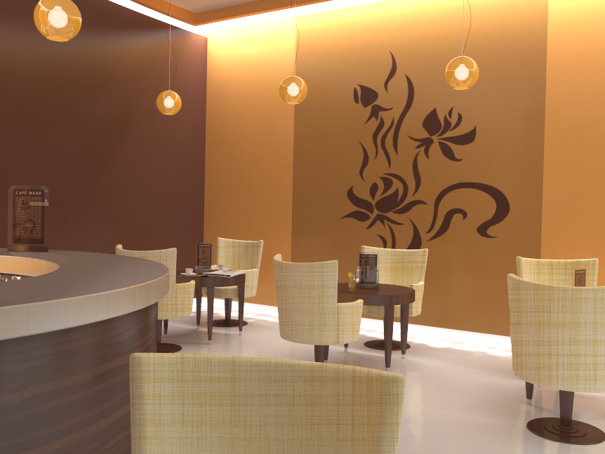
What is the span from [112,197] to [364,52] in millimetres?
3488

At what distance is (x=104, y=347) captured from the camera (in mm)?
2297

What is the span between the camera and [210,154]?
882cm

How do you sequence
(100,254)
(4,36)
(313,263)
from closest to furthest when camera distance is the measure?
(100,254)
(313,263)
(4,36)

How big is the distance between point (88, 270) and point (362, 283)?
3314 millimetres

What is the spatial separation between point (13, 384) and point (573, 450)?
320cm

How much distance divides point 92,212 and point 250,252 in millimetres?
1917

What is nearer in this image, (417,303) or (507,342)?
(417,303)

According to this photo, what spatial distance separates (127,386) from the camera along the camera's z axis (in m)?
2.47

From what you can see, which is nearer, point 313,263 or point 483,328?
point 313,263

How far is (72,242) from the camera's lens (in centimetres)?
694

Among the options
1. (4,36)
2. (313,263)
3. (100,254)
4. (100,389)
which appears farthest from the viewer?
(4,36)

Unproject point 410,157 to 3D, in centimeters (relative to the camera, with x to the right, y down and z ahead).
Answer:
(124, -80, 716)

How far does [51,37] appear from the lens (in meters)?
4.21

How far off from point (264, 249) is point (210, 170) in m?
1.44

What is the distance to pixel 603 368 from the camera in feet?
12.1

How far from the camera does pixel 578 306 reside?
3.66 m

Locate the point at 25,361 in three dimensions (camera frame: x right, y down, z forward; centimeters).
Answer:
(-87, 43, 197)

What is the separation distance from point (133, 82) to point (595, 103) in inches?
207

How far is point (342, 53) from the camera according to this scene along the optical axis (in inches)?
300

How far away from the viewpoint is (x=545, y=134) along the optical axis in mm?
6347

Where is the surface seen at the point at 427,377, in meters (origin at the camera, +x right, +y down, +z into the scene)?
(1.06, 1.27, 5.29)

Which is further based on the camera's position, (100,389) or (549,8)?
(549,8)
